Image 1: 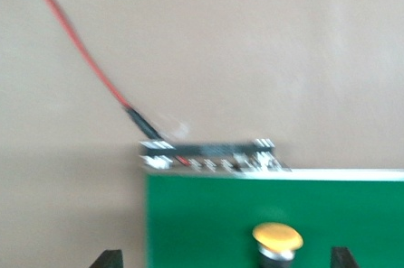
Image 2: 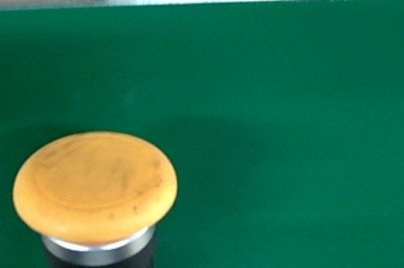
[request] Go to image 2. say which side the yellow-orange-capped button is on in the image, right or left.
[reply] left
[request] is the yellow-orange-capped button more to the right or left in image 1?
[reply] right
